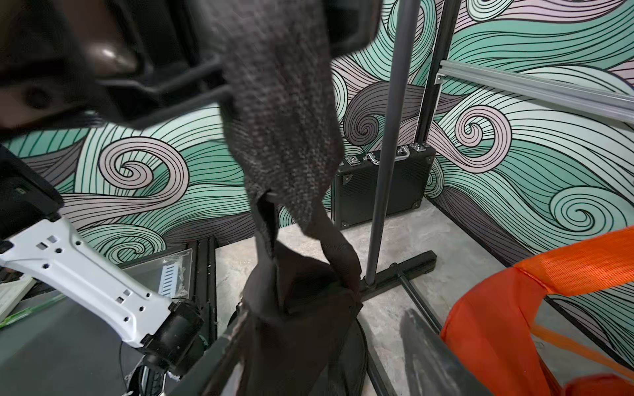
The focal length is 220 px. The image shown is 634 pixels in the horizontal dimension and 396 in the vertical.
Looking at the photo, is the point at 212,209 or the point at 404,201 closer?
the point at 212,209

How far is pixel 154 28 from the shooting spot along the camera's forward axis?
6.1 cm

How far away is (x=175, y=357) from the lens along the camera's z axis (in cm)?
34.5

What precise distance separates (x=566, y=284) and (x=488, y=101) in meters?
0.520

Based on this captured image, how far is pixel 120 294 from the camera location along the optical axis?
1.037ft

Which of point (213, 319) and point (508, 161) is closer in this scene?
point (213, 319)

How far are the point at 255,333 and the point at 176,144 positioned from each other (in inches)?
21.16

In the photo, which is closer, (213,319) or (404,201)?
(213,319)

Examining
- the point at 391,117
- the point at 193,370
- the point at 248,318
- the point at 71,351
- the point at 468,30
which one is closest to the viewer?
the point at 193,370

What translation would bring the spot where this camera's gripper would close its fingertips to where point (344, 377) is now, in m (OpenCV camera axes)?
(0.038, 0.256, 0.306)

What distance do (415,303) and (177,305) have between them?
48.2 cm

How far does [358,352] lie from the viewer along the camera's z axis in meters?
0.429

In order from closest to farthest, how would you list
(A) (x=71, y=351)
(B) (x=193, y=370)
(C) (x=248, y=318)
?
1. (B) (x=193, y=370)
2. (C) (x=248, y=318)
3. (A) (x=71, y=351)

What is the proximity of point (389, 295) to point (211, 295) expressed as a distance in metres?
0.430

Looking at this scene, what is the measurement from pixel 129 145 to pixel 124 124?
542 millimetres

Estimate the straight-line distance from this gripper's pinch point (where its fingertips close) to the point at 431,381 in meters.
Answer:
0.042

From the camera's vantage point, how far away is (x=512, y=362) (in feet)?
0.704

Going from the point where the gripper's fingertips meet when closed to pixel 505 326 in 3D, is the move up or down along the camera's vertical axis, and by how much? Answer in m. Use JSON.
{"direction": "down", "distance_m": 0.077}

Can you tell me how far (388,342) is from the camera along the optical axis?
463 mm

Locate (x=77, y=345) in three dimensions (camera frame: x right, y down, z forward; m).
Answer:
(-0.512, 0.292, 0.463)

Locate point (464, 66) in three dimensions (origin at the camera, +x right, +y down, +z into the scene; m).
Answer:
(0.372, -0.317, 0.582)

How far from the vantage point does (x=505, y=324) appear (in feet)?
0.761

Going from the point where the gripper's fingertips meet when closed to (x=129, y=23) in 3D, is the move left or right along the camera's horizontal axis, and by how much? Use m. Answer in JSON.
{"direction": "left", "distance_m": 0.052}

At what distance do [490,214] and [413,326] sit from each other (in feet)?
2.341

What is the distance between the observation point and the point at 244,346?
86 millimetres

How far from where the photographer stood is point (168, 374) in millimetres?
402

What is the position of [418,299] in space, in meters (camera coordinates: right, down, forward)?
(0.222, 0.225, 0.514)
